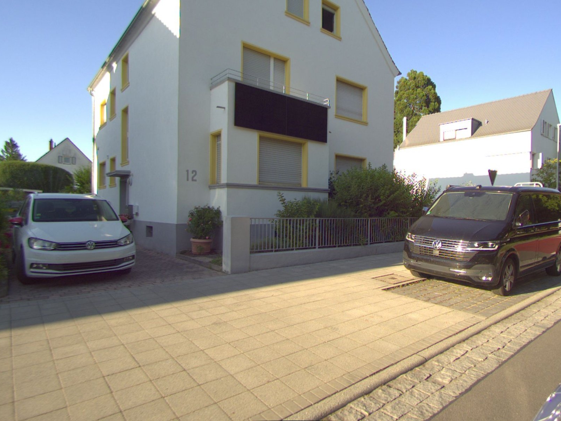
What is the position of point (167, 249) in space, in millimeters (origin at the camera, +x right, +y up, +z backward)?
(-3220, -1080, -10143)

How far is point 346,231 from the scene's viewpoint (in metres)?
9.49

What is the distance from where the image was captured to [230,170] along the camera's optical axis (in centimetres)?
946

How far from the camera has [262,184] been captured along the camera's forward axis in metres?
10.0

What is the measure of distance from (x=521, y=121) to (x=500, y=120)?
1.93 meters

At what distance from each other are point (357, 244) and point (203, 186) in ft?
15.4

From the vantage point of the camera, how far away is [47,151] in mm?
54995

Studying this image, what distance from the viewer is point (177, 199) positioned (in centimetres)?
964

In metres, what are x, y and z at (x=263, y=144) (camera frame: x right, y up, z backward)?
(-0.48, 1.88, -10.32)

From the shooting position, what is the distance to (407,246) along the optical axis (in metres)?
6.77

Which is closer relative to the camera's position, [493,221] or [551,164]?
[493,221]

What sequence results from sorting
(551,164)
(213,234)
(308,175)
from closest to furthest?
(213,234)
(308,175)
(551,164)

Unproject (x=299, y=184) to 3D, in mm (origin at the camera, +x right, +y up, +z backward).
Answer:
(630, 818, -11247)

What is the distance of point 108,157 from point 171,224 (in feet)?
27.1

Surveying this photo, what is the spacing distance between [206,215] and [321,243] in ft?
10.2

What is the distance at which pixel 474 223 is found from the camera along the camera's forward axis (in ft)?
20.0

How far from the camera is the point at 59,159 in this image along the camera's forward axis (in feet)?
184

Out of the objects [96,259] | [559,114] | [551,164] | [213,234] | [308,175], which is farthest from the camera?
[559,114]

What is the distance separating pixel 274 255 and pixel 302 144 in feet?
15.0

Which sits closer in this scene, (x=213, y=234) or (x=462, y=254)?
(x=462, y=254)

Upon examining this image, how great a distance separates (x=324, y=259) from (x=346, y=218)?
1.40m

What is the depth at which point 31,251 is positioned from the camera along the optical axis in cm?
601
